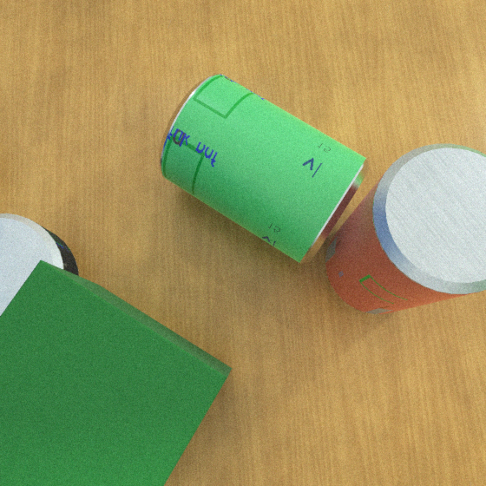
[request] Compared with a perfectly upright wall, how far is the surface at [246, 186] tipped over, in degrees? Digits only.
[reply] 50
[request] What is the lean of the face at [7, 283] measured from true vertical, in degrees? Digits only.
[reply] 90
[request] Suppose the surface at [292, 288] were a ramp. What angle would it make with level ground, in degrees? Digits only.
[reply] 0
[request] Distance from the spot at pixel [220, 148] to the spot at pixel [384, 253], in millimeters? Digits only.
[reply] 109
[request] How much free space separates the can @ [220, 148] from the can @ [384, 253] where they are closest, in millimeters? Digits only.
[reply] 5
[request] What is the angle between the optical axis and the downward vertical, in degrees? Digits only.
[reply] 13
